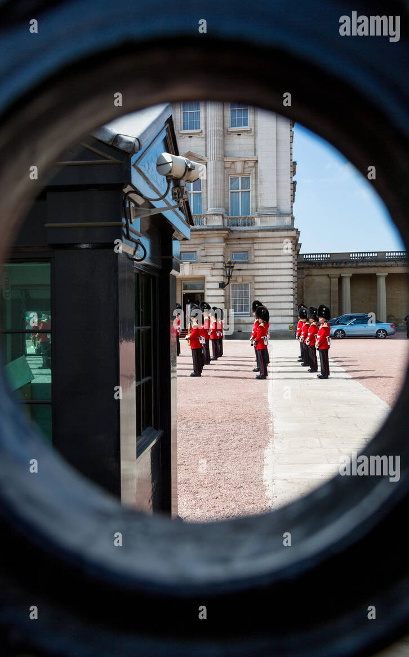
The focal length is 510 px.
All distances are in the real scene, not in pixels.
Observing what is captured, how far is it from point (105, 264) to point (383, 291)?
133 ft

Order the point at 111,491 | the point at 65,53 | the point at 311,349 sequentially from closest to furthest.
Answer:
the point at 65,53 < the point at 111,491 < the point at 311,349

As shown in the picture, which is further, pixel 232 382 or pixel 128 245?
pixel 232 382

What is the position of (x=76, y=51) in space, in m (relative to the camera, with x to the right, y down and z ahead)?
(-0.17, -0.36, 0.66)

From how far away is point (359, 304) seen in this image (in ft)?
137

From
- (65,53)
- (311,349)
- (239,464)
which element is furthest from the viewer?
(311,349)

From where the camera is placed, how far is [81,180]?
7.65 feet

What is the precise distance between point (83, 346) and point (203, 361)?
13218 mm

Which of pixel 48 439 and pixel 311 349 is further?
pixel 311 349

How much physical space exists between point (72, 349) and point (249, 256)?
28.3 m

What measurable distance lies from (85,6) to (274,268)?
1165 inches

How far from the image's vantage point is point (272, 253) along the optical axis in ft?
97.7

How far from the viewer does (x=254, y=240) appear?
1182 inches

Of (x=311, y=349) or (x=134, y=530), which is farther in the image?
(x=311, y=349)

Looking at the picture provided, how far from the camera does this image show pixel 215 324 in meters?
18.7

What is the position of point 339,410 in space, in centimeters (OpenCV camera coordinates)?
(222, 134, 825)

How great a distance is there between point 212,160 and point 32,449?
30.7m

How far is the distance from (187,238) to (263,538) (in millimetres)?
3543

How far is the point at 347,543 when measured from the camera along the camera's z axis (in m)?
0.64

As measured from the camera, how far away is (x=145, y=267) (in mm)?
3383

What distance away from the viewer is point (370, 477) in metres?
0.67

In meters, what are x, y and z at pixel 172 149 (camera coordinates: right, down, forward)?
(-0.23, -1.29, 3.70)

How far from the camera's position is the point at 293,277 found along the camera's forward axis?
99.4 feet
